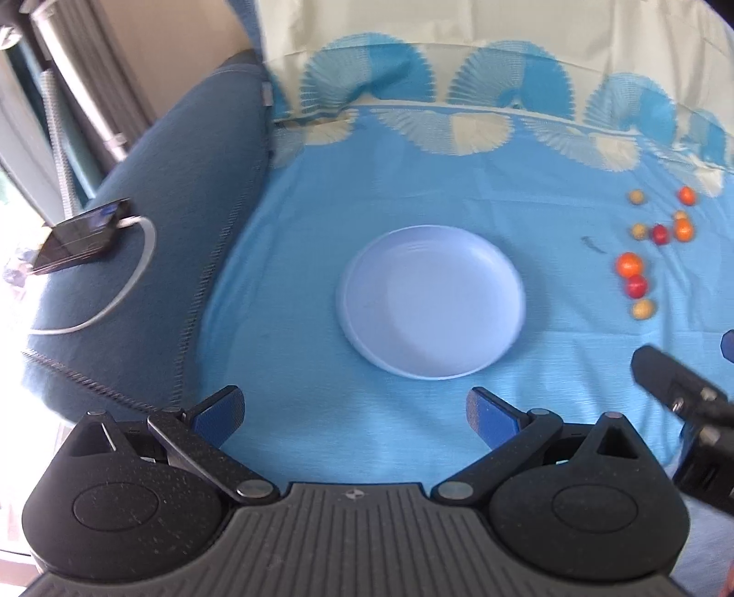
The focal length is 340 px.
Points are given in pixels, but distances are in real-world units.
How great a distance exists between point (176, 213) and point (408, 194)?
1.002 ft

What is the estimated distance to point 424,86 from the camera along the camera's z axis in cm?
52.6

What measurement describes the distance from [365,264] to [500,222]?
0.195 meters

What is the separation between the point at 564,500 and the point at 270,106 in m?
0.669

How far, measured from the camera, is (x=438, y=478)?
0.270 metres

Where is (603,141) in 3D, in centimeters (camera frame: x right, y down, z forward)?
(47.7, -32.3, 47.7)

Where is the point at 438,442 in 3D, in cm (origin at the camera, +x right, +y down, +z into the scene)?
(7.3, 12.2, 28.6)

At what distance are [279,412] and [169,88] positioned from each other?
93.3cm

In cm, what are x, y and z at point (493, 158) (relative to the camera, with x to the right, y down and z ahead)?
(21.8, -23.9, 48.1)

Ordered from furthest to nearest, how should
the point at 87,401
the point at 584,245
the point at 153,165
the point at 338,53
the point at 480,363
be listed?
the point at 338,53 > the point at 584,245 > the point at 153,165 > the point at 480,363 > the point at 87,401

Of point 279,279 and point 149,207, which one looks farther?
point 279,279

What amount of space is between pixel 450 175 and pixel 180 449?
1.625ft

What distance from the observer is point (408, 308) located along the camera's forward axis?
0.364 m

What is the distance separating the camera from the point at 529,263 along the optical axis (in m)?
0.376

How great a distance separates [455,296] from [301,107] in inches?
18.10

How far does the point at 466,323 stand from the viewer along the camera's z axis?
1.126 feet

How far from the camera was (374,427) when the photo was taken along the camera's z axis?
304 millimetres

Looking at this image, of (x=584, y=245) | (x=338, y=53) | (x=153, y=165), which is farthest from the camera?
(x=338, y=53)

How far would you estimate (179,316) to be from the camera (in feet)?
1.087

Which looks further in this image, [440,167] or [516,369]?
[440,167]

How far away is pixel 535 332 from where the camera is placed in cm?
32.6

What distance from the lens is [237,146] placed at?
17.65 inches

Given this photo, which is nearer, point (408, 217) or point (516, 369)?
point (516, 369)
